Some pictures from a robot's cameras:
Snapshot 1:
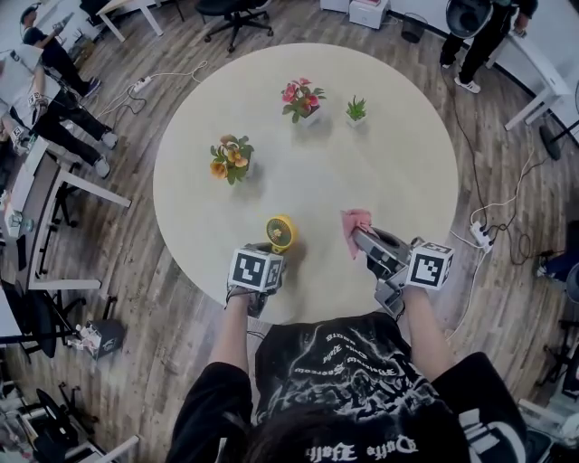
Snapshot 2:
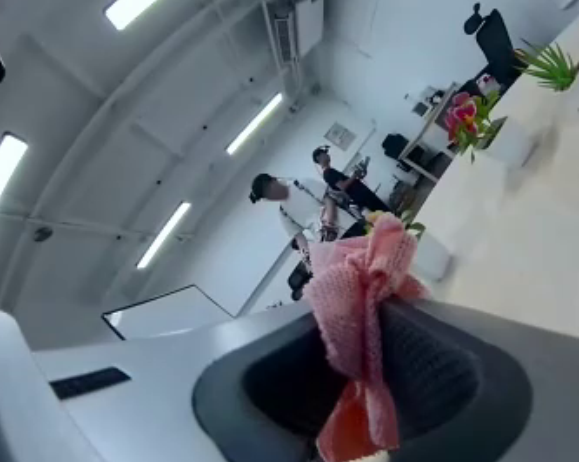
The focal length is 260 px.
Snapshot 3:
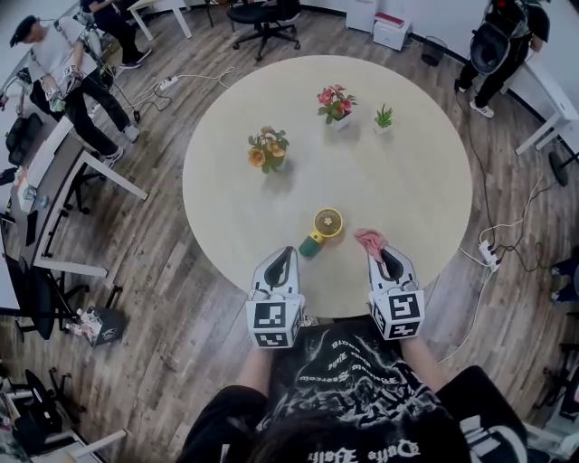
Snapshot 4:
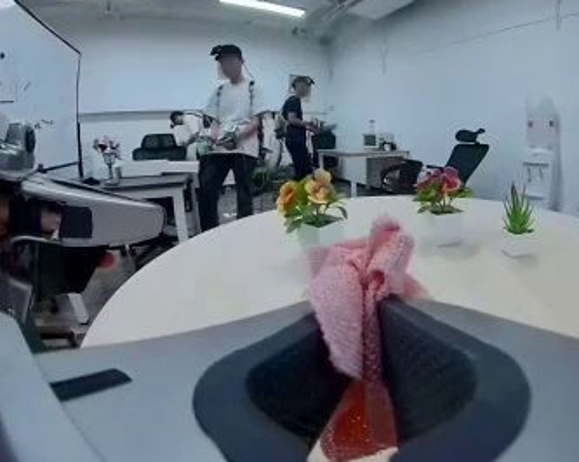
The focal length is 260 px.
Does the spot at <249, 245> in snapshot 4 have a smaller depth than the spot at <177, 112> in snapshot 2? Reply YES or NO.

YES

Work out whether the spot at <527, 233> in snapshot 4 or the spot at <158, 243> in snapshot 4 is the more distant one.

the spot at <158, 243> in snapshot 4

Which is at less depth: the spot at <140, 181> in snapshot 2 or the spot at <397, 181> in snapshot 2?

the spot at <140, 181> in snapshot 2

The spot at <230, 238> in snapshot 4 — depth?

0.64 metres

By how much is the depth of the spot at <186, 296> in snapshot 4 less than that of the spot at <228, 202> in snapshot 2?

4.81 metres

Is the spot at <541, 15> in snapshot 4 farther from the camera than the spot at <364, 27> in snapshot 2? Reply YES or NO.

NO

